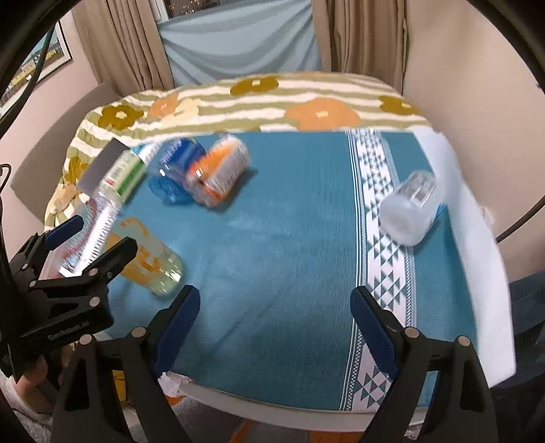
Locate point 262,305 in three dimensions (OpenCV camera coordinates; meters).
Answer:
(-0.010, 0.073, 0.200)

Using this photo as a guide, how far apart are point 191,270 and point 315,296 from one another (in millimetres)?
142

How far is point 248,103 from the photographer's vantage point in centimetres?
79.2

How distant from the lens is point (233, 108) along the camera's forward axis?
2.596ft

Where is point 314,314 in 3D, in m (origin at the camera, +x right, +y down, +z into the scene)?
(0.040, 0.079, 0.188)

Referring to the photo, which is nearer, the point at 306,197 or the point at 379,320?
the point at 379,320

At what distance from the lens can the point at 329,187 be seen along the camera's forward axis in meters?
0.263

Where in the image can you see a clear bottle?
(409, 208)

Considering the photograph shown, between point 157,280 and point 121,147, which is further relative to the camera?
point 121,147

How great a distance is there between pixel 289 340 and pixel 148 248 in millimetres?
165

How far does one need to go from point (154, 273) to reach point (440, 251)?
330 millimetres

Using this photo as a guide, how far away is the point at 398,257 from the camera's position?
201 mm

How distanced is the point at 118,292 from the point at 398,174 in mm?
436

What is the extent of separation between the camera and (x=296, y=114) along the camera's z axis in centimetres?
69.9

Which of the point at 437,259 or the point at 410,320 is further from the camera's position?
the point at 437,259

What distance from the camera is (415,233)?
176 millimetres

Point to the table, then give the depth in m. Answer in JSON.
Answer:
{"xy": [218, 397], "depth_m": 0.148}

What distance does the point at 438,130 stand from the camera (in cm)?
68.1

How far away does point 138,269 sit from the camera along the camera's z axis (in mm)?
176
